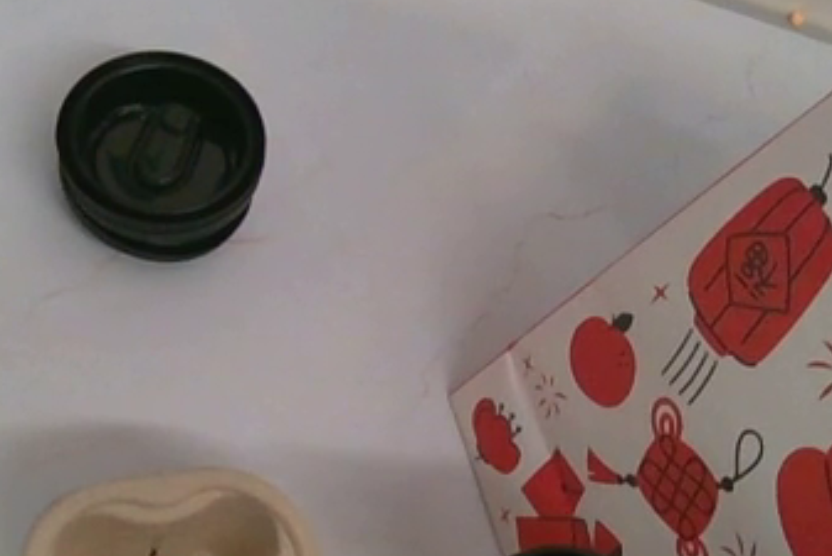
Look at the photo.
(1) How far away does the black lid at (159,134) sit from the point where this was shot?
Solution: 43.7 centimeters or so.
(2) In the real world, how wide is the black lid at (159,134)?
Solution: I'd put it at 8.7 centimeters.
